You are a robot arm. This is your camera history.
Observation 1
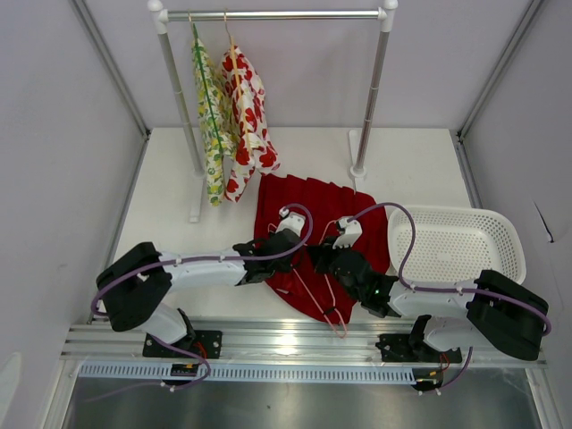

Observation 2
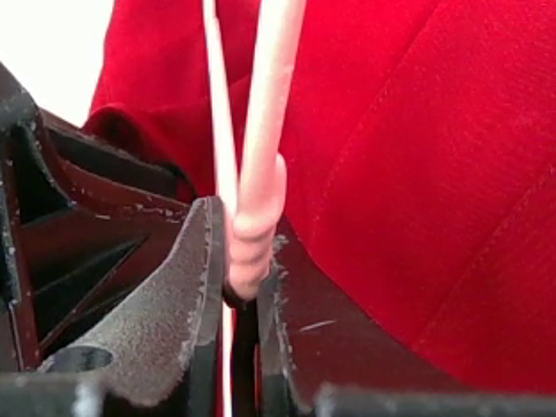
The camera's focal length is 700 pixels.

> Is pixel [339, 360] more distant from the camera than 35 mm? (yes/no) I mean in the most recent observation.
Yes
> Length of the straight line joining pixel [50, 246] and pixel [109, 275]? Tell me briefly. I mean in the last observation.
The distance of pixel [50, 246] from pixel [109, 275] is about 28 mm.
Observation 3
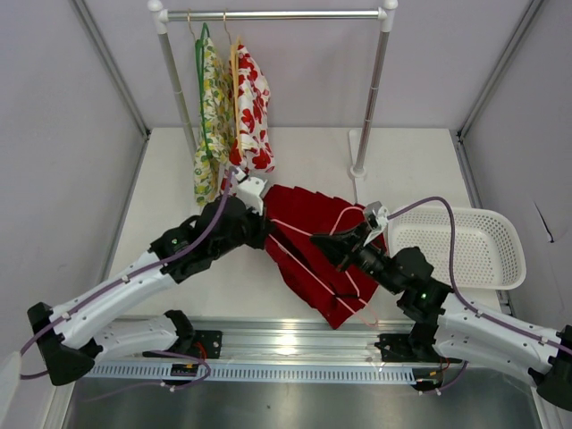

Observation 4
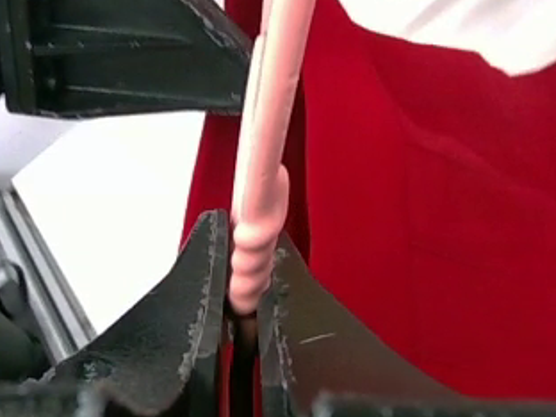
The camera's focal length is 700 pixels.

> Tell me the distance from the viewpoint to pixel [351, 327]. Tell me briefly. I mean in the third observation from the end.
Along the camera's viewing axis, pixel [351, 327] is 92 mm out.
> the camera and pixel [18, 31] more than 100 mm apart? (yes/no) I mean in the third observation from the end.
Yes
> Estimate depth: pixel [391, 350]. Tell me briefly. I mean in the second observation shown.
Along the camera's viewing axis, pixel [391, 350] is 85 mm out.
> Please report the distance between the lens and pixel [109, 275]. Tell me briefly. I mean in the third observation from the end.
The z-distance from the camera to pixel [109, 275] is 204 mm.
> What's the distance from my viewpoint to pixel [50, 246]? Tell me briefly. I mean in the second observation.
Pixel [50, 246] sits 180 mm from the camera.
